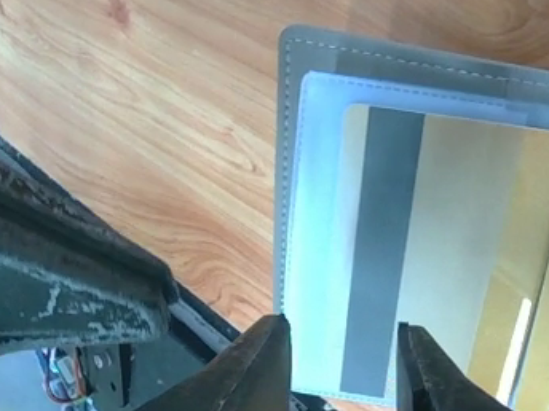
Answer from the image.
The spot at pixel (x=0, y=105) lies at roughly 45.1 centimeters from the camera.
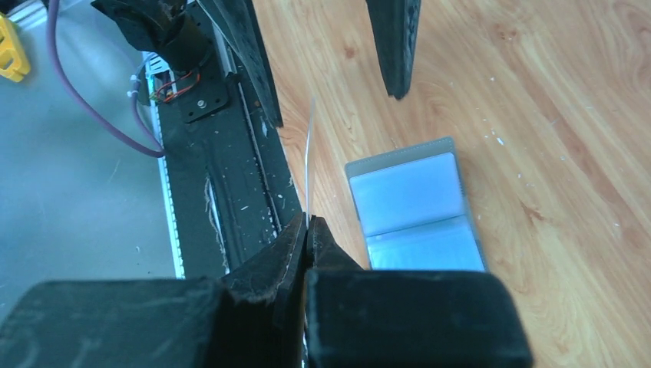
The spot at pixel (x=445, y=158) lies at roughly 29.0 centimeters from the camera.
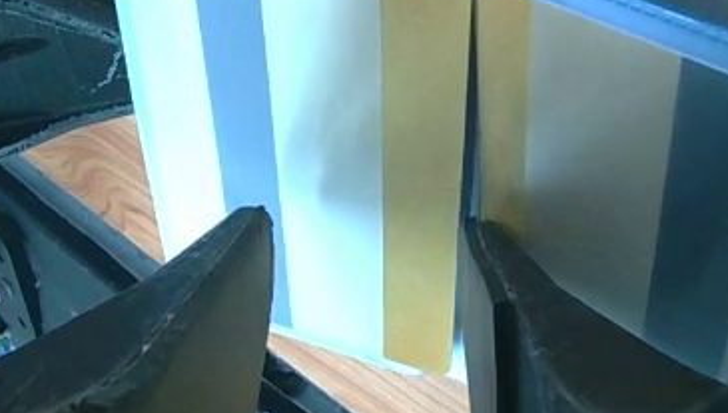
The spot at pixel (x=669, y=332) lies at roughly 12.4 centimeters from the camera.
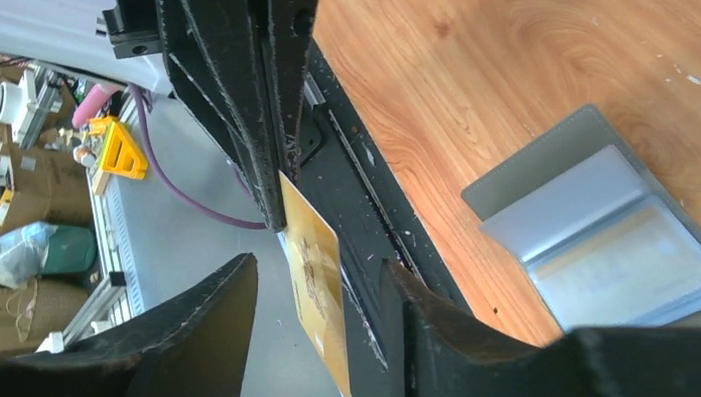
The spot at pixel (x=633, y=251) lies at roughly 28.2 centimeters from the camera.
